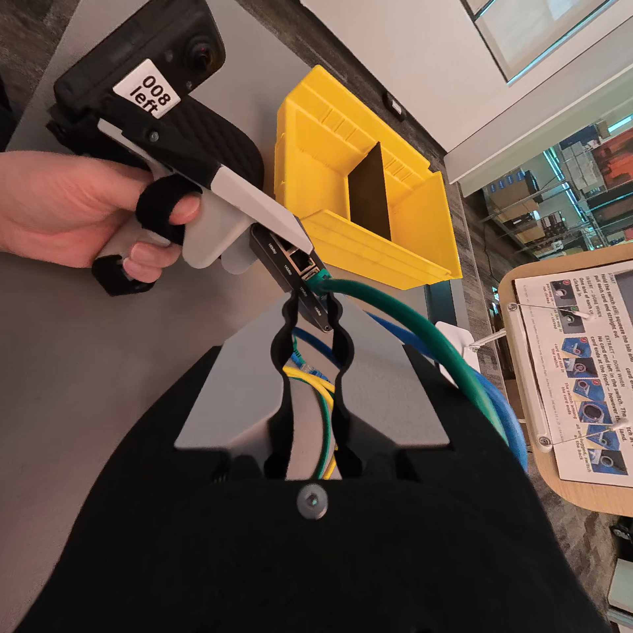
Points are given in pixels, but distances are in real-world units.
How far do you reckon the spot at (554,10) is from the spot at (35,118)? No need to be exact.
354 cm
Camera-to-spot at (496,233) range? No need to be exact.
366 cm
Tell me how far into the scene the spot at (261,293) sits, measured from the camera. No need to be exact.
31 cm
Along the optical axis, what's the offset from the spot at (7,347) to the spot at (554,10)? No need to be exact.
188 cm
